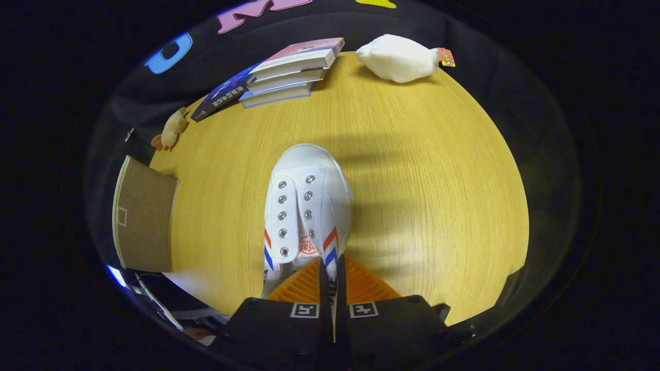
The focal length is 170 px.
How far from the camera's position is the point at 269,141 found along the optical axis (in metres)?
0.260

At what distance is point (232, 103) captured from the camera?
35.1 centimetres

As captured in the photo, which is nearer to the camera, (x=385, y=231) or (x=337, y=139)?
(x=385, y=231)

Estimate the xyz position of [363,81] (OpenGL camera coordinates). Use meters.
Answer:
(0.061, 0.268, -0.278)

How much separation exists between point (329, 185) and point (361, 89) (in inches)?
10.17

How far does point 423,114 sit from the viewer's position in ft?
0.720

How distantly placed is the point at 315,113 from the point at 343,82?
12.3 centimetres

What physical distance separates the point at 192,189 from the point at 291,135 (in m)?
0.258

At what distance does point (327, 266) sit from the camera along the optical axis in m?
0.123

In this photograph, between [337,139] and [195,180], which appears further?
[195,180]

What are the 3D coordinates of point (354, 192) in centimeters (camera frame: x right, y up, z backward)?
(2.4, 0.0, -19.9)

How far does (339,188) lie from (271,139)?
183 millimetres

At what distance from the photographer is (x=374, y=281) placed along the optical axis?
9.9 cm

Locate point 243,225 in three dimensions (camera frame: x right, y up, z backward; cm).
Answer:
(-13.3, -5.5, -21.6)

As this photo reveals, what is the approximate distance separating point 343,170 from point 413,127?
133 millimetres

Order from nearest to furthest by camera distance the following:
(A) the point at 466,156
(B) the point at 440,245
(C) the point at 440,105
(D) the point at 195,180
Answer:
(B) the point at 440,245, (A) the point at 466,156, (C) the point at 440,105, (D) the point at 195,180

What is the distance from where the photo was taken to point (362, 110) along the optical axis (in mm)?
245

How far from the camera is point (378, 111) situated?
238 millimetres

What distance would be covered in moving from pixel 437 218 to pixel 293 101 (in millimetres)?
339

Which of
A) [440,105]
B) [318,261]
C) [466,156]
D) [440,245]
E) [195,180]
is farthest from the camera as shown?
[195,180]

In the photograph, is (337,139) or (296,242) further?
(337,139)

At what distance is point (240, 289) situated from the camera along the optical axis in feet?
0.598

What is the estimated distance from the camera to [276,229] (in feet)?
0.466
